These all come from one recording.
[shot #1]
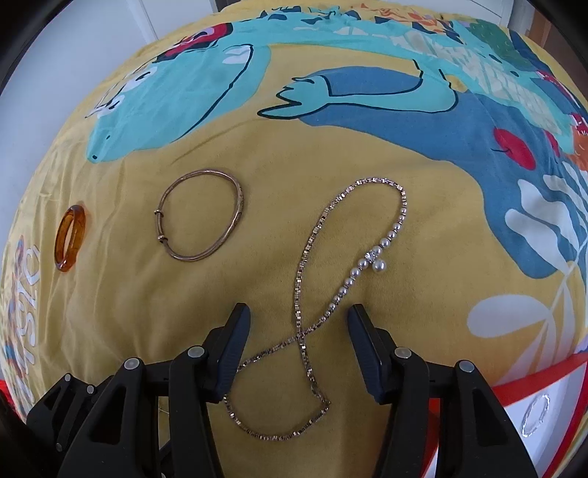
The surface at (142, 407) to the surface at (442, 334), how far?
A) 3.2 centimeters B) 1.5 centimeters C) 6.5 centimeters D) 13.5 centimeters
D)

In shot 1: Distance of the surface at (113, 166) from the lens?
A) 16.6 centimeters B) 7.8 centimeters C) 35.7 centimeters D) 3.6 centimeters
A)

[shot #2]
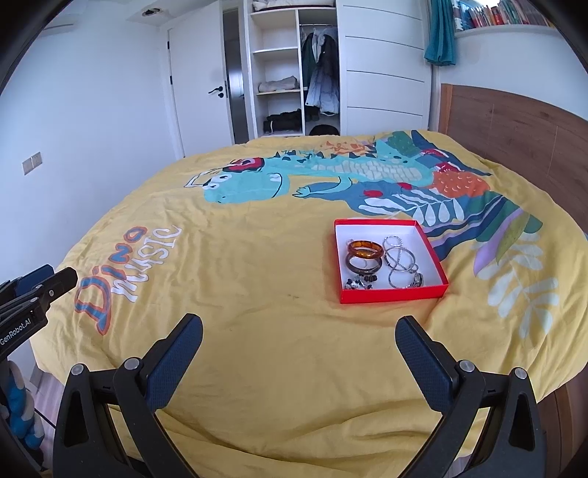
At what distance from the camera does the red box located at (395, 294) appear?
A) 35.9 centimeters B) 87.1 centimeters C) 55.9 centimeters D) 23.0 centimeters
A)

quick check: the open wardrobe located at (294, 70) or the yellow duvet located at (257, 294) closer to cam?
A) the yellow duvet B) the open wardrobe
A)

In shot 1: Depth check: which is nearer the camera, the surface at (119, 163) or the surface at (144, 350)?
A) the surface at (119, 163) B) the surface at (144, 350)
B)

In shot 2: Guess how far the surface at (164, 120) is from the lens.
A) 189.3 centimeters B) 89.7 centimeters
A)

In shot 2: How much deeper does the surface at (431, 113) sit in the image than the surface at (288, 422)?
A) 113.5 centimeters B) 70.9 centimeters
A)

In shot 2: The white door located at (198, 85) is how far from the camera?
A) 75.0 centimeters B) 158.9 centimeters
B)

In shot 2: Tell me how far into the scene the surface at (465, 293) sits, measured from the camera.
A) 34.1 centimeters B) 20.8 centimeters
A)

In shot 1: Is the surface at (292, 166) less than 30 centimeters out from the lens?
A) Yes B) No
A)

